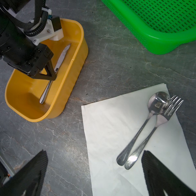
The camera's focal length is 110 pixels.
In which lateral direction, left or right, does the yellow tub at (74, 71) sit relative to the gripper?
Left, as far as I can tell.

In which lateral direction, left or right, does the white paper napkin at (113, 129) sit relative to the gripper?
Right, as far as I can tell.

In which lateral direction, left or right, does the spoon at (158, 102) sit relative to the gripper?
Right, as far as I can tell.

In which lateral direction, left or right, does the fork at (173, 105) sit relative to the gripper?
Right, as far as I can tell.

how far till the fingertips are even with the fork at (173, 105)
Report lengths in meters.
The fork at (173, 105) is 0.125m ahead.

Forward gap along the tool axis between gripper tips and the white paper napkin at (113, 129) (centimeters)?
12.3cm ahead.

